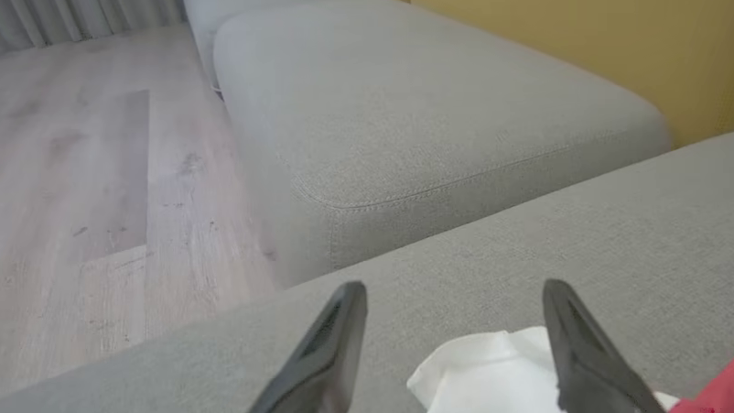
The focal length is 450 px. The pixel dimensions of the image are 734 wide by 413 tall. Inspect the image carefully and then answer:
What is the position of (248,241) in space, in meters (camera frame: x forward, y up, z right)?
(1.045, -0.079, -0.256)

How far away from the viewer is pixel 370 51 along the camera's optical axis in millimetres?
826

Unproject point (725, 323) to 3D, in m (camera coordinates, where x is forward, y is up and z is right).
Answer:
(0.219, -0.066, 0.207)

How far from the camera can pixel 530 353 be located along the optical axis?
213mm

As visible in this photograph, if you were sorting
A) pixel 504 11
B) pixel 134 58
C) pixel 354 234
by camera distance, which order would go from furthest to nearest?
pixel 134 58 → pixel 504 11 → pixel 354 234

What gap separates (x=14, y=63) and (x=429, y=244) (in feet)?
10.251

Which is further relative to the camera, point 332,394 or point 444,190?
point 444,190

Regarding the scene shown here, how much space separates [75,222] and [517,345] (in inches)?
49.64

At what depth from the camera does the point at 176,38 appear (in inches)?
110.42

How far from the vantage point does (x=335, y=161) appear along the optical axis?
0.541 meters

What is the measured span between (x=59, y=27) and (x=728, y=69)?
135.82 inches

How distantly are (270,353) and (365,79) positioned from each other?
20.40 inches

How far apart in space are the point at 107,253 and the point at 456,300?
1.009 metres

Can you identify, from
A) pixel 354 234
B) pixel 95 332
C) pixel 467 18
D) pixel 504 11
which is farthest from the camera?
pixel 467 18

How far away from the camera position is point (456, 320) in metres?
0.265

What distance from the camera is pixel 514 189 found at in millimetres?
516

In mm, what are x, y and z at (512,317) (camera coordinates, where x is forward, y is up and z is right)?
(257, -67, 88)

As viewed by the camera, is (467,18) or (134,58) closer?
(467,18)

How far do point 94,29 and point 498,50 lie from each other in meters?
3.011

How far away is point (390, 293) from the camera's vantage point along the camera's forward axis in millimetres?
305

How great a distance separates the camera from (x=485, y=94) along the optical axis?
62.2cm

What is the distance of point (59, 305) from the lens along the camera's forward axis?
95.0cm

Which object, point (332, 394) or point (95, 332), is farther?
point (95, 332)
